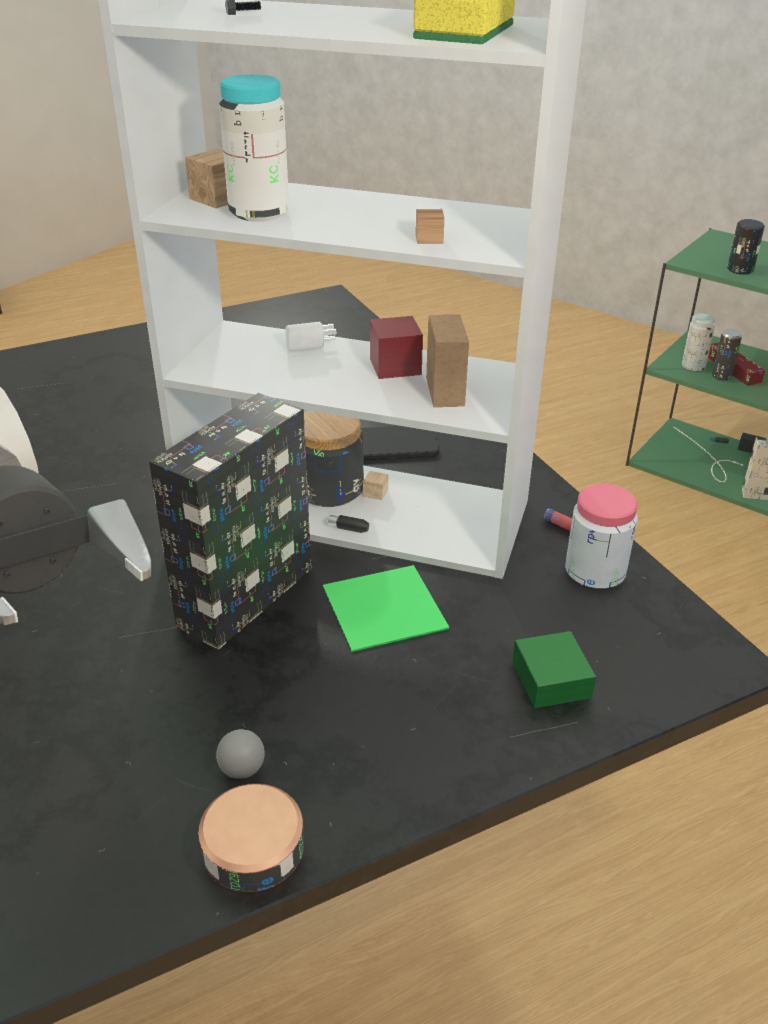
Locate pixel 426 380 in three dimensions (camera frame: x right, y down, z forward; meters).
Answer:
(0.047, -0.147, 1.081)

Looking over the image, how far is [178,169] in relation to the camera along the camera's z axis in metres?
1.028

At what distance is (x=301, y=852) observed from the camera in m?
0.800

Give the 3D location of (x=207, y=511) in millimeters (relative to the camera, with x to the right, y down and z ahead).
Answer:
(-165, 0, 907)

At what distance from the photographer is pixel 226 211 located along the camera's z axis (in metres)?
0.997

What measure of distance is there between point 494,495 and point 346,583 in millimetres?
243

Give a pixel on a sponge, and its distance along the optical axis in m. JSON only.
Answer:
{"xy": [462, 19], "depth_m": 0.798}

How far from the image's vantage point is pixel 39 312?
12.076ft

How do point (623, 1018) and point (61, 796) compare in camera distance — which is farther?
point (623, 1018)

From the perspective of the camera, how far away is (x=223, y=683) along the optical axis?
38.01 inches

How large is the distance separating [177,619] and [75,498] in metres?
0.292

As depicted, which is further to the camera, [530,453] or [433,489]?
[433,489]

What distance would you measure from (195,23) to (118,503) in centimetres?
46.0

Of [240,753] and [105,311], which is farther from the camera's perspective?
[105,311]

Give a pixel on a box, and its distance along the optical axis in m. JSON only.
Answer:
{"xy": [447, 360], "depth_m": 1.000}

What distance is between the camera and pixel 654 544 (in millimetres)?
2560

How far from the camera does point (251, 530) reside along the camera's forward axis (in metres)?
0.979

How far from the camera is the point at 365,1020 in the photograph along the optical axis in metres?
1.558

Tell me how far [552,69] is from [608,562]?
0.507m
